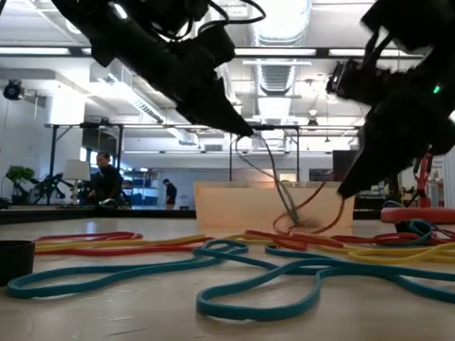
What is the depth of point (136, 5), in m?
0.38
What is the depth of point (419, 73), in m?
0.29
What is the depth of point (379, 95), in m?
0.30
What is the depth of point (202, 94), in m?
0.37
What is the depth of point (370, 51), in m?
0.28
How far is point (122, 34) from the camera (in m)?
0.37
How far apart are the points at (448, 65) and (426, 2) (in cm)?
6.0
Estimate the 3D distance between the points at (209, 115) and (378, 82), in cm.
19.9
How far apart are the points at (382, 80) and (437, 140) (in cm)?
9.1
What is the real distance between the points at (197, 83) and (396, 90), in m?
0.22
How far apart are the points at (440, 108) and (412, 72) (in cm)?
8.5
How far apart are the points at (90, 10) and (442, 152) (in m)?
0.41
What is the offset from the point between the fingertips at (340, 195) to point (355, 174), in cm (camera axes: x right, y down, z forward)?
1.2, -2.2, -1.4
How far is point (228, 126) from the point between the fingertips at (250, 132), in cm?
3.1
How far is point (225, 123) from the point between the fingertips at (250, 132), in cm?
3.7
